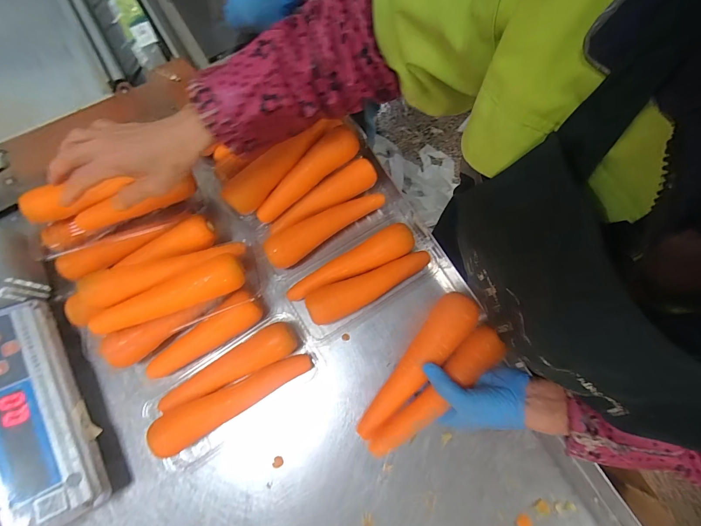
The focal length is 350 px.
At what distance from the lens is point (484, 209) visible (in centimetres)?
29.9

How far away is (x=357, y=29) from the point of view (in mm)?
330

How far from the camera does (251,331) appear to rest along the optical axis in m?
0.497

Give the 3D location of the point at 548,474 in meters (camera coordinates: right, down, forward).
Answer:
(0.261, 0.278, 0.460)

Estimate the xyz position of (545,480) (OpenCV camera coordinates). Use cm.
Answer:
(25.4, 28.4, 45.7)

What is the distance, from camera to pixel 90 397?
47.6 centimetres

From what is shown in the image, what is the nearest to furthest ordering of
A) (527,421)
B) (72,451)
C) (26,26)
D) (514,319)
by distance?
(514,319)
(527,421)
(72,451)
(26,26)

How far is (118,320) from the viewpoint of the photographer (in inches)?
16.97

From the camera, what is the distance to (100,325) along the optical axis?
0.426 m

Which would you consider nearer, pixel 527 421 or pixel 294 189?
pixel 527 421

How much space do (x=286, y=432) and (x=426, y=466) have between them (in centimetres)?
19.0

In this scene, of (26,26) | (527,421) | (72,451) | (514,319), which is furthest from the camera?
(26,26)

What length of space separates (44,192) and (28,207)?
2.9 cm

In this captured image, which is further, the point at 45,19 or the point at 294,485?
the point at 45,19

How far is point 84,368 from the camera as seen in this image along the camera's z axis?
0.485 meters

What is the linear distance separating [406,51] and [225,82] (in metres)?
0.178

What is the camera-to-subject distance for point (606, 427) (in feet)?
1.100

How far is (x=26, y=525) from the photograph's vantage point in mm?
383

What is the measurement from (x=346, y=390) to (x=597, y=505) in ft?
1.158

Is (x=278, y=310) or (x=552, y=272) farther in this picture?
(x=278, y=310)

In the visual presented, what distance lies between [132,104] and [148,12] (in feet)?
0.512

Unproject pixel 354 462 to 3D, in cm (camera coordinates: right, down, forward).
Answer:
(0.5, 26.4, 46.4)

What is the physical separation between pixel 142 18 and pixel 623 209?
638mm
